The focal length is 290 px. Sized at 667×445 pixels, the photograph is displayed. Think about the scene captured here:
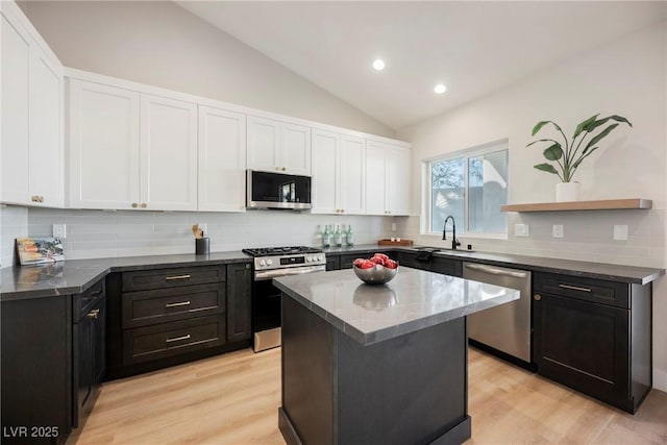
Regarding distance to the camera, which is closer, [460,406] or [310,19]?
[460,406]

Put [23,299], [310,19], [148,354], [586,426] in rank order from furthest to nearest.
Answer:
[310,19]
[148,354]
[586,426]
[23,299]

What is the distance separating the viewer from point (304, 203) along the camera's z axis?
3264 millimetres

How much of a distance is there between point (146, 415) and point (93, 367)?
0.47 meters

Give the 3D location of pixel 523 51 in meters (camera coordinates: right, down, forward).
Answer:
(1.73, -1.55, 2.61)

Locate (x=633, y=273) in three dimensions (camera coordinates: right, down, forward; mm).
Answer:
(1998, 340, 1918)

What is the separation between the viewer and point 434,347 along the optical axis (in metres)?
1.48

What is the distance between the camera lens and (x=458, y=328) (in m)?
1.59

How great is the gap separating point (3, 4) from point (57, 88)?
2.20 ft

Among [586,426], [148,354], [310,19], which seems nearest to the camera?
[586,426]

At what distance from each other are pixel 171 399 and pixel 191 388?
0.16 metres

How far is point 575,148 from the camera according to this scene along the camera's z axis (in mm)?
2531

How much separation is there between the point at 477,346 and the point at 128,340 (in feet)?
10.0

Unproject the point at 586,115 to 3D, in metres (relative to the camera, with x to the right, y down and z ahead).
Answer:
(2.19, -0.93, 2.49)

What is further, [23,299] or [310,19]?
[310,19]

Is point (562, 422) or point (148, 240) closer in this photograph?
point (562, 422)

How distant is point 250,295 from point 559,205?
280cm

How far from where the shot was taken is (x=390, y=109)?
3998 mm

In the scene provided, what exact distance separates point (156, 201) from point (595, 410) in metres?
3.66

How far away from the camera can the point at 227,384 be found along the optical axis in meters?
2.21

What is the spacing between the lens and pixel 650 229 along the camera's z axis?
7.03 feet

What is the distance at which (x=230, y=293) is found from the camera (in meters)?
2.62

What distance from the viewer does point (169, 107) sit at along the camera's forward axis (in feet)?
8.59
